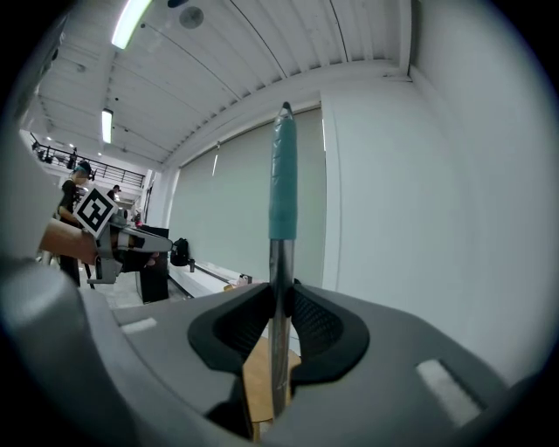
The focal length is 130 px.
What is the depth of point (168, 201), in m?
2.566
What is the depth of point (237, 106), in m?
1.462
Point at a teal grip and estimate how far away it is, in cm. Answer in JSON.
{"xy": [284, 147], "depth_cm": 9.3}
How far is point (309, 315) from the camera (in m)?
0.081
